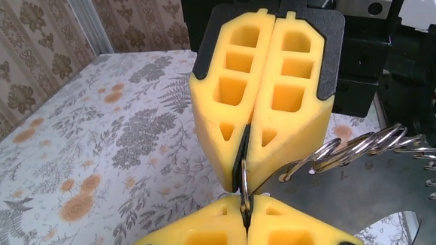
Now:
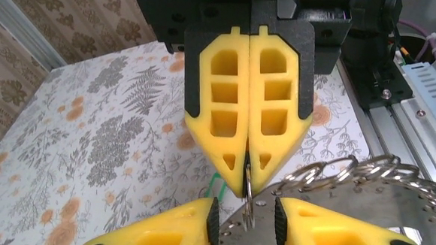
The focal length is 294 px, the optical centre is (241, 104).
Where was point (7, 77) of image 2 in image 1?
[61, 51]
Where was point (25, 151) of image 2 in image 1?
[60, 121]
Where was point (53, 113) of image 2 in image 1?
[93, 92]
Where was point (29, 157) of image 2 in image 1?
[63, 127]
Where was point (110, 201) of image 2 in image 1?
[129, 185]
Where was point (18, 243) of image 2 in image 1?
[36, 203]
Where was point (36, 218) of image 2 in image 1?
[57, 184]
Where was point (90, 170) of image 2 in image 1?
[116, 152]
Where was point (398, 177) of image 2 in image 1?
moved
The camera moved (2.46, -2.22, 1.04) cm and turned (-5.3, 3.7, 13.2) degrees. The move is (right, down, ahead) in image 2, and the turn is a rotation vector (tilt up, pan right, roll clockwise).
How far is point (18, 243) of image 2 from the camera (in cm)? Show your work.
Same point in image 1: (36, 203)
Lens distortion: small
Without the rotation = (36, 203) rotated by (5.3, -3.7, -13.2) degrees = (40, 224)
Shift in x = 40 - 18 = 22 px
Pixels from centre = 40 - 241 = -201 px
Depth = (focal length · move right - pixels from centre · move ahead) / shift = (294 · 2.46 - (-201) · 1.04) / 22 = (723.24 - (-209.04)) / 22 = 932.28 / 22 = 42.4 cm
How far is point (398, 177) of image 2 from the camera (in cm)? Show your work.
Same point in image 1: it moved, so can't triangulate
Estimated depth ≈ 10.8 cm
